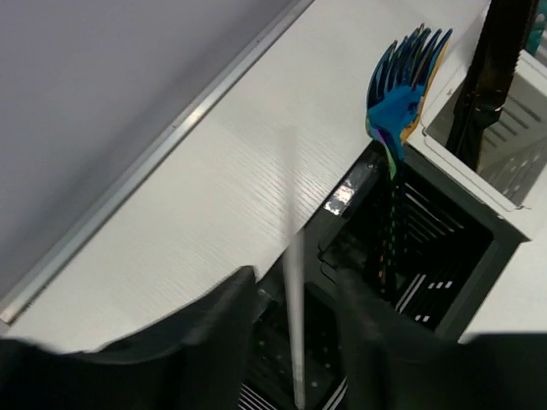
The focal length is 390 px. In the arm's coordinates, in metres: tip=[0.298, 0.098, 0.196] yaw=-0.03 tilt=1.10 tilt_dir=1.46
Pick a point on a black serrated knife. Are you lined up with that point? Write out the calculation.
Black serrated knife: at (487, 82)
Where the gripper would land, going straight down: (284, 284)
Offset right in the image ≈ 0.122 m
Offset up in the image ≈ 0.126 m
Image right, in the arm's axes = (cos(yaw), sin(yaw)) = (cos(-0.03), sin(-0.03)) = (1.000, -0.030)
Image up, in the arm's axes = (-sin(yaw), cos(yaw)) = (0.030, 1.000)
Move = offset right × image right + offset up × image up = 0.122 × (1.000, -0.030) + 0.126 × (0.030, 1.000) = (0.126, 0.122) m
Target = tip + move = (0.298, 0.098) + (0.126, 0.122) = (0.424, 0.220) m
Length of the move = √(0.126² + 0.122²) = 0.175 m
Lined up (within 0.02 m)? 0.175 ≥ 0.02, so no
